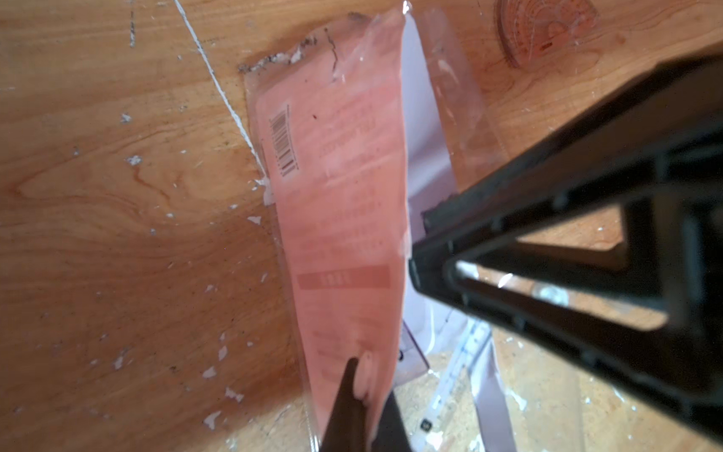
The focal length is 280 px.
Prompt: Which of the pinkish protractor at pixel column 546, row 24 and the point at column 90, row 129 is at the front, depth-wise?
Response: The point at column 90, row 129.

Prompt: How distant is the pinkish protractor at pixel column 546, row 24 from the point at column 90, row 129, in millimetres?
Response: 273 millimetres.

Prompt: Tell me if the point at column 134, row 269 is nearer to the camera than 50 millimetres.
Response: No.

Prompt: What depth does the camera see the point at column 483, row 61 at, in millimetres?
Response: 175 millimetres.

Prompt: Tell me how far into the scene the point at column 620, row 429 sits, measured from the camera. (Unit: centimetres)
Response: 16.7 centimetres.

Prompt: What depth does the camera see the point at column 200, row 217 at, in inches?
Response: 5.0 inches.

